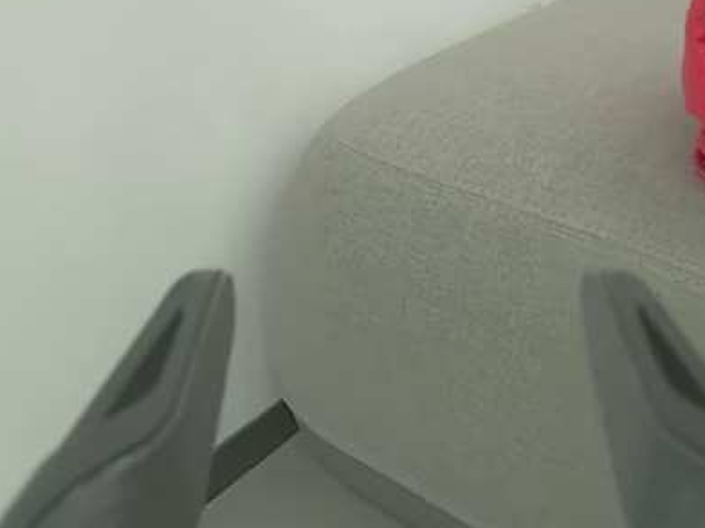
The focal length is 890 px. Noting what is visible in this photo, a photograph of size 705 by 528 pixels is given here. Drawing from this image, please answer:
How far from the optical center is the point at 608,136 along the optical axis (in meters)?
0.47

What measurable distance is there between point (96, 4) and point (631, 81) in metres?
0.31

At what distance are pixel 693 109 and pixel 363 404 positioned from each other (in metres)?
0.27

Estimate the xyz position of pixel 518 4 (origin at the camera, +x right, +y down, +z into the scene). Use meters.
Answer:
(0.150, -0.231, 0.759)

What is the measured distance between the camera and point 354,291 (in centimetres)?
53.2

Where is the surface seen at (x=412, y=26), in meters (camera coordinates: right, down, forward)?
(0.048, -0.183, 0.662)

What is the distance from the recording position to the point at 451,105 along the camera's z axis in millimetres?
528

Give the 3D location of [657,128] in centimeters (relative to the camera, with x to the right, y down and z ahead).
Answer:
(17.1, -7.5, 47.4)

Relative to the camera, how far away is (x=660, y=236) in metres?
0.42

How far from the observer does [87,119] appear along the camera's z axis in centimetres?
48.2

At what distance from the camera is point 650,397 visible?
0.09 m

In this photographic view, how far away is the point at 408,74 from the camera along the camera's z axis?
601 mm

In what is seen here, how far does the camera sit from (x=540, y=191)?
46.2cm

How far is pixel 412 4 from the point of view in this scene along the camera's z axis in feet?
2.14
